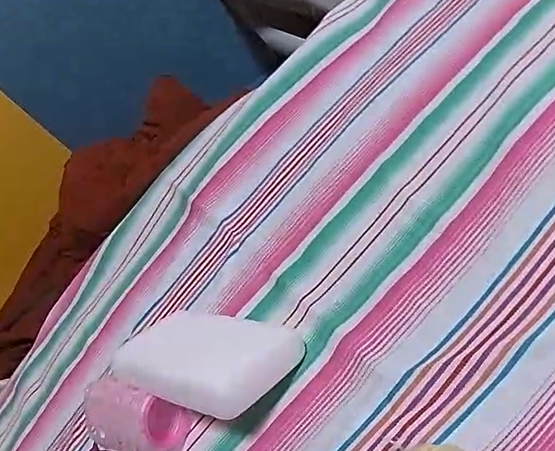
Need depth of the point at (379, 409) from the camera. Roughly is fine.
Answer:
20 cm.
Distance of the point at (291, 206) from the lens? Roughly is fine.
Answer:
About 30 cm from the camera.
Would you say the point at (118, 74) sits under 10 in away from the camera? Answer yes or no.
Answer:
No
